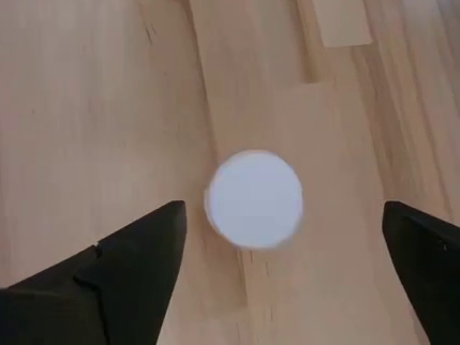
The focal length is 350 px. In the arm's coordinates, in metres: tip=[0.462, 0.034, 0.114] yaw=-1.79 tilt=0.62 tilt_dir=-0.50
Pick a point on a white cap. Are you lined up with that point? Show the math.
White cap: at (254, 198)
Spot straight below the gripper: (258, 221)
Offset right in the image ≈ -0.002 m
Offset up in the image ≈ 0.011 m
Image right, in the arm's axes = (cos(yaw), sin(yaw)) = (cos(-1.79), sin(-1.79)) = (-0.217, -0.976)
Image up, in the arm's axes = (-sin(yaw), cos(yaw)) = (0.976, -0.217)
Move = offset right × image right + offset up × image up = -0.002 × (-0.217, -0.976) + 0.011 × (0.976, -0.217) = (0.011, 0.000) m
Goal = tip + move = (0.462, 0.034) + (0.011, 0.000) = (0.473, 0.034) m
Distance to move = √(0.011² + 0.000²) = 0.011 m
Lined up (within 0.02 m)? 0.011 < 0.02, so yes
